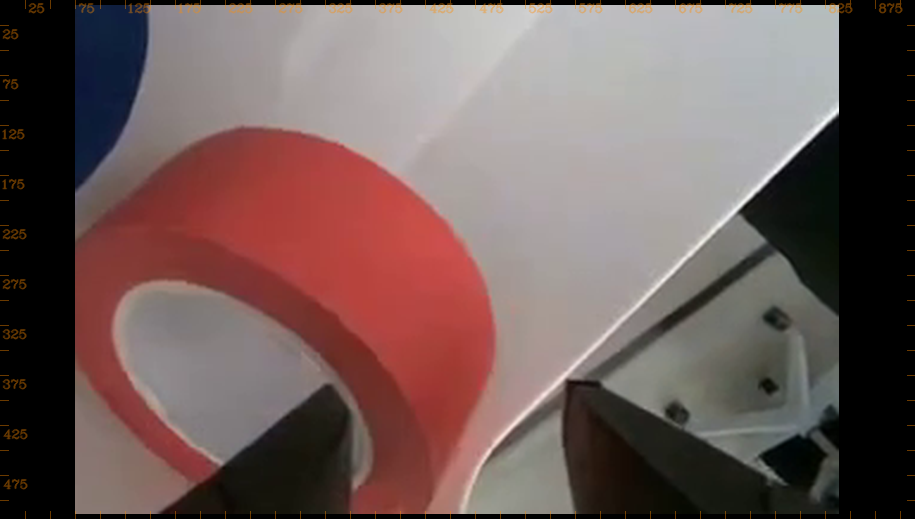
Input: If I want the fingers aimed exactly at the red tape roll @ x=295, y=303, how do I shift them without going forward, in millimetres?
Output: To center the red tape roll @ x=295, y=303 on the tool axis, the gripper moves 20 mm left and 21 mm up.
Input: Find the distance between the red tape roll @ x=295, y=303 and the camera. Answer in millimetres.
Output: The estimated depth of the red tape roll @ x=295, y=303 from the camera is 90 mm.
